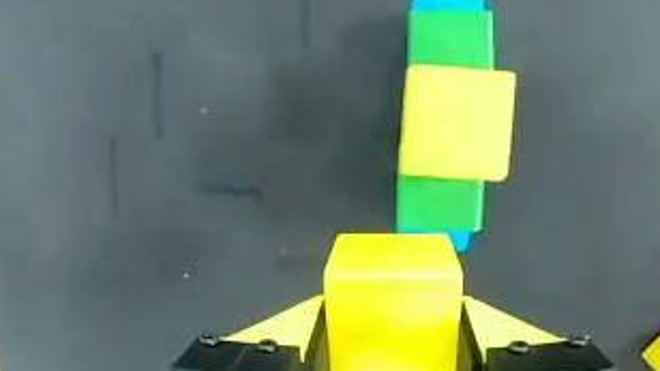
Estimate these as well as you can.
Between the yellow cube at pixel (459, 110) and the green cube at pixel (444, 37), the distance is 3.9cm.
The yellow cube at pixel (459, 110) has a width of 3.1cm.
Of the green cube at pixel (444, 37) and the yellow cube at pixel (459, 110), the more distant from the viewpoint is the green cube.
